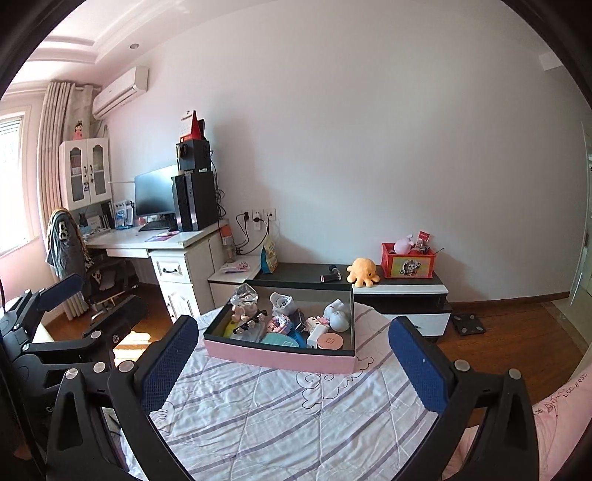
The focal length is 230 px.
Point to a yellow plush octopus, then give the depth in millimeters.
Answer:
[363, 272], 1232 millimeters

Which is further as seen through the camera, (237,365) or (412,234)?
(412,234)

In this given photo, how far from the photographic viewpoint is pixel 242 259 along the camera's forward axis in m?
1.583

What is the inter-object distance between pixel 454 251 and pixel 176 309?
77.04 inches

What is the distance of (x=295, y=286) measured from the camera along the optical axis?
0.567m

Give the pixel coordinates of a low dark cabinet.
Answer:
(403, 287)

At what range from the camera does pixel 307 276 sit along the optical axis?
4.596ft

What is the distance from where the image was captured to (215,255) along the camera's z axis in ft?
4.788

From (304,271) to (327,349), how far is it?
113.2 cm

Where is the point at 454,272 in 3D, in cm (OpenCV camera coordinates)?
(122.1, 14.5, 138.6)

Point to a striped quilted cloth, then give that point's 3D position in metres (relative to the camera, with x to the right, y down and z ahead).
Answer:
(278, 414), at (-0.020, 0.240, 0.277)

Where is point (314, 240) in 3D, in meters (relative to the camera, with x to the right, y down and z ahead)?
(0.154, -0.086, 1.531)

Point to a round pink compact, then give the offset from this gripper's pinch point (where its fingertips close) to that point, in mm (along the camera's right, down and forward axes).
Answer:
[330,340], offset (64, 111, 232)

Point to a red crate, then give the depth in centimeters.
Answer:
(409, 263), 124.0 centimeters

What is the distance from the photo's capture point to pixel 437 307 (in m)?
1.126

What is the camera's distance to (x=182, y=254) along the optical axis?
1142mm

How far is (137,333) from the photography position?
4.673ft

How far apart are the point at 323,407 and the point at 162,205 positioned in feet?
5.608

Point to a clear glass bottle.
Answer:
(245,294)

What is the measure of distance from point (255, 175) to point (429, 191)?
116.8 cm

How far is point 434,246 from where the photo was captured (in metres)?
1.368

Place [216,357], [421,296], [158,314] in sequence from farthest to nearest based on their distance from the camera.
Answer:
1. [158,314]
2. [421,296]
3. [216,357]

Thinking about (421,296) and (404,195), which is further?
(404,195)
